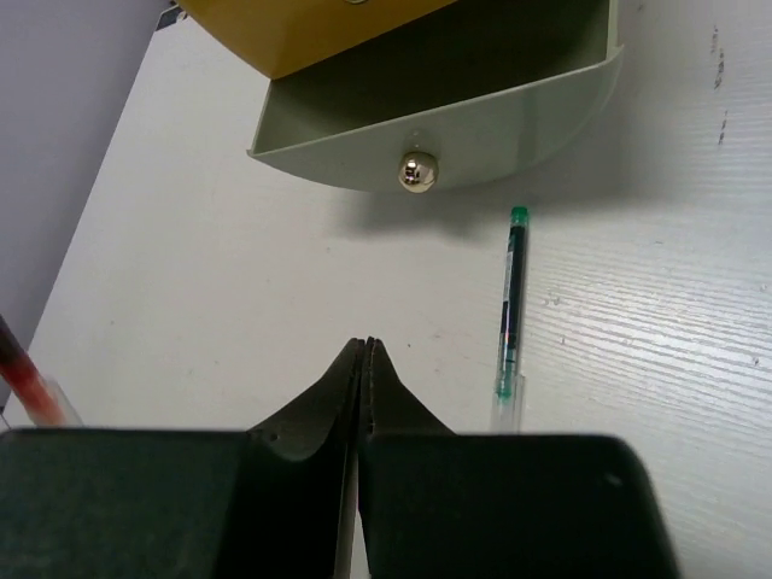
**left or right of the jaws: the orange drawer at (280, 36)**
left

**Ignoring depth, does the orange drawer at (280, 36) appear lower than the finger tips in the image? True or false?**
false

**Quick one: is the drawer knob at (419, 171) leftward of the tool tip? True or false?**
false

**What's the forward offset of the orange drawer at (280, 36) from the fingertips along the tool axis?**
20.3 centimeters

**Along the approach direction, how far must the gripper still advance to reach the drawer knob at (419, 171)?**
13.4 centimeters

